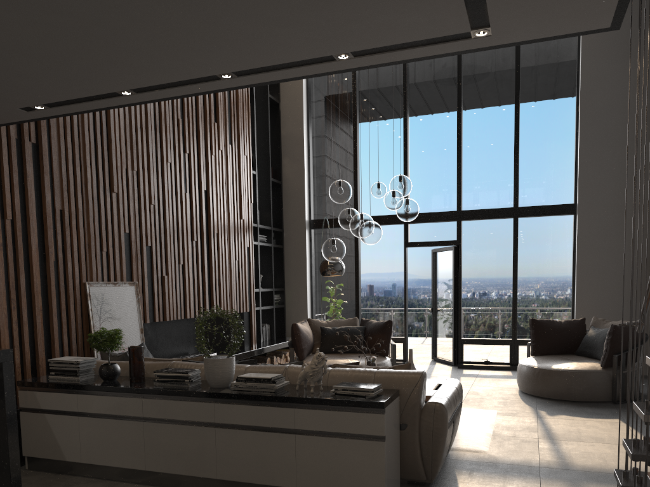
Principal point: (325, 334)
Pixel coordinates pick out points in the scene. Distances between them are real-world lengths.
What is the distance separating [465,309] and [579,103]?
11.2 ft

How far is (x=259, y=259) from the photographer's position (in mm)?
9413

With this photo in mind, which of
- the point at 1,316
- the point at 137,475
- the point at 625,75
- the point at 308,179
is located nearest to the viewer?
the point at 137,475

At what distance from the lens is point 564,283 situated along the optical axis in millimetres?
8500

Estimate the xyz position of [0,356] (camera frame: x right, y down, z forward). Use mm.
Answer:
(-1310, 90, 2242)

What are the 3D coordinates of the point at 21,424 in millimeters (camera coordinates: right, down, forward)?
(-2335, 698, 4272)

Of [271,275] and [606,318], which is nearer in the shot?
[606,318]

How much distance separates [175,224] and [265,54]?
3.78 meters

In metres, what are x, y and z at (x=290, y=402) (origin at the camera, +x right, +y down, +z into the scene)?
(-0.22, 0.43, 3.45)

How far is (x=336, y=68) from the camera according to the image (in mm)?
3244

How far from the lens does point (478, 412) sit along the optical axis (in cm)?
585

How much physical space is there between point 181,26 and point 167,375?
2.20 m

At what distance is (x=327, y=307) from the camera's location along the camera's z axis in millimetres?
9872

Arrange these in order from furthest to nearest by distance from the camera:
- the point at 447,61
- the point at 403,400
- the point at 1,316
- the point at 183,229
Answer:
the point at 447,61, the point at 183,229, the point at 1,316, the point at 403,400

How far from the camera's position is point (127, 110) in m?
5.71

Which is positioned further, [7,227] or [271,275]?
[271,275]

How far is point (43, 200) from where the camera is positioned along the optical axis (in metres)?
4.75

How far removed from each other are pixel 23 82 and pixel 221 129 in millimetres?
4208

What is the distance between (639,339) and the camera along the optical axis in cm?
237

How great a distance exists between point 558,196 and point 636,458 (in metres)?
7.00

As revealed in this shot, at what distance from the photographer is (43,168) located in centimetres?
472

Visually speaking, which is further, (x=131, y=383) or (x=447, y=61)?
(x=447, y=61)

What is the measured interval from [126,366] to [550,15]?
3647mm
